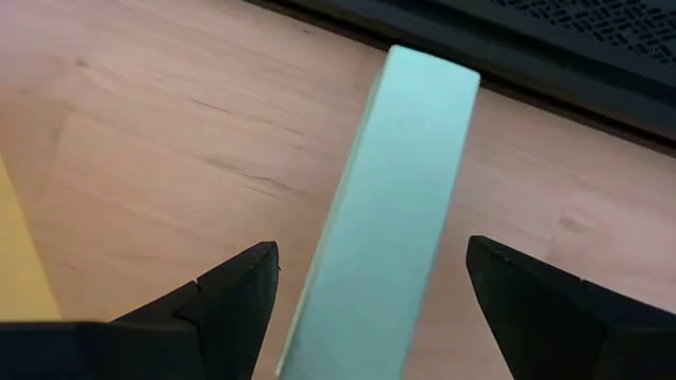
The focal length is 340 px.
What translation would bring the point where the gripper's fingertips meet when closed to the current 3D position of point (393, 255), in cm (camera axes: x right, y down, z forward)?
(0.2, -0.3, -2.7)

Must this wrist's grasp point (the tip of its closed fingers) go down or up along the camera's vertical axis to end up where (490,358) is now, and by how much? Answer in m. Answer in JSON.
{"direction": "down", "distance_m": 0.044}

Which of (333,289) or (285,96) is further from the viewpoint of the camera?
(285,96)

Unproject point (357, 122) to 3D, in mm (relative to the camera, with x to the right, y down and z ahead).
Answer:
(7, -26, 128)

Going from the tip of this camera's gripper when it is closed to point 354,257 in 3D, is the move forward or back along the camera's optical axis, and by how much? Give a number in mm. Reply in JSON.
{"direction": "back", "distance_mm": 26}

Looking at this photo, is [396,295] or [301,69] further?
[301,69]

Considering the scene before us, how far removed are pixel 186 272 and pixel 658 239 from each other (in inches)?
7.00

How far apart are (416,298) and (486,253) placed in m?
0.026

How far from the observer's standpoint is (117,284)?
132mm

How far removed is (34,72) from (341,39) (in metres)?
0.122

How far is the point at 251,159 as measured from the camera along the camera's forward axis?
12.9 cm

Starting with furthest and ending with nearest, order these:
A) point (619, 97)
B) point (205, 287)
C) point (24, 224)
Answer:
point (24, 224)
point (619, 97)
point (205, 287)

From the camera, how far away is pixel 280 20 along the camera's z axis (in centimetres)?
12.8

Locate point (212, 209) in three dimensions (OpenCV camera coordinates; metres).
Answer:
(-0.049, 0.007, 0.130)

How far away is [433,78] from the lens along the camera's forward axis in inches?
3.66

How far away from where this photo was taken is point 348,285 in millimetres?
82

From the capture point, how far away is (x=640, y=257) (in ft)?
0.411

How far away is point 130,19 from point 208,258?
9.7cm

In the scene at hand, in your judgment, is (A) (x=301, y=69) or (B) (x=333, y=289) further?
(A) (x=301, y=69)

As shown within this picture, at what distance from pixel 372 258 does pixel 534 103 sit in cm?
9.0

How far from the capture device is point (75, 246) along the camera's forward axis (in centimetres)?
13.3

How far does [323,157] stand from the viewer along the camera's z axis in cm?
12.8

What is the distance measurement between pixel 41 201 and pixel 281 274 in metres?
0.100

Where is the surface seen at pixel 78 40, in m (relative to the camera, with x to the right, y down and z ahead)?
(-0.102, -0.059, 0.132)

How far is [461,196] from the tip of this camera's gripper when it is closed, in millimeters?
42

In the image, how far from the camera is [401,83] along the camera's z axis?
0.093 metres

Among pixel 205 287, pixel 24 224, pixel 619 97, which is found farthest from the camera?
pixel 24 224
